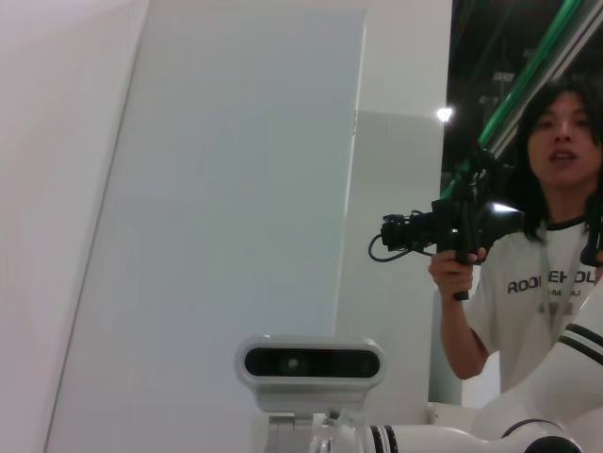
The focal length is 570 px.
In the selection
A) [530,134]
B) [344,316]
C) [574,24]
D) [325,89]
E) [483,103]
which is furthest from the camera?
[483,103]

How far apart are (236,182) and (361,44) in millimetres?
342

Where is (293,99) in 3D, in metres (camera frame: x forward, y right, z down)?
(0.980, -0.003, -0.221)

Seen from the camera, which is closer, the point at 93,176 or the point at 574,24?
the point at 93,176

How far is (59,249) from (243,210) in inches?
10.77

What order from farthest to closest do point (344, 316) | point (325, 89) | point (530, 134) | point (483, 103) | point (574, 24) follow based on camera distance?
point (483, 103) → point (574, 24) → point (344, 316) → point (530, 134) → point (325, 89)

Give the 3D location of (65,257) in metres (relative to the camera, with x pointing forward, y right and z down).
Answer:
(0.823, -0.327, 0.040)

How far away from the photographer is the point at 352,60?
1.008 meters

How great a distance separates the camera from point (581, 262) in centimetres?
106.3

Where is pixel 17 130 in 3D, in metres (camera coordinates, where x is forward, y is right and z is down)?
(0.687, -0.329, -0.117)

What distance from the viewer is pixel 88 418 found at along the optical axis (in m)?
0.814

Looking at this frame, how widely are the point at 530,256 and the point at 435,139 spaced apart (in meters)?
1.100

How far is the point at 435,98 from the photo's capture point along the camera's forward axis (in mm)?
2231

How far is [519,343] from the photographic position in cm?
115.3

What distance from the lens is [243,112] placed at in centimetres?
97.1

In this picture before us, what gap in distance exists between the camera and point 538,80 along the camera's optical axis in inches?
145.35

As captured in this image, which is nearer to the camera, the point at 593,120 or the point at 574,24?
the point at 593,120

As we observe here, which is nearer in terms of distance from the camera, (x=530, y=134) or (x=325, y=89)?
(x=325, y=89)

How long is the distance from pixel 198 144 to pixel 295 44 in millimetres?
254

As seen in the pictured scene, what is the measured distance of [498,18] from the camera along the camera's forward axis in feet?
13.088

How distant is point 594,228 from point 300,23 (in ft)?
2.125

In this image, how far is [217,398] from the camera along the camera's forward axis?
0.824 metres

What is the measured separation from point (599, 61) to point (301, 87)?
3500 millimetres
